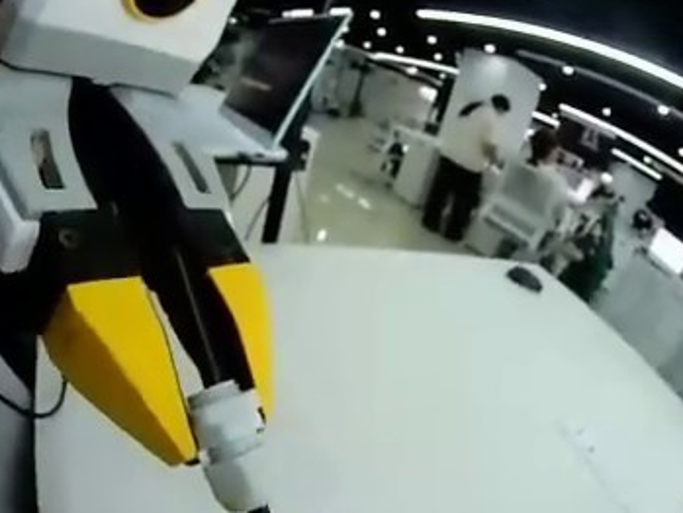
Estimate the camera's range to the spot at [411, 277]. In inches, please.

28.5

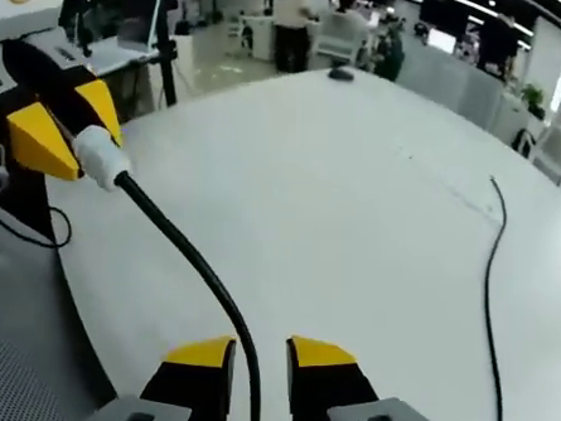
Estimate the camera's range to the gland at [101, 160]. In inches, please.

3.7

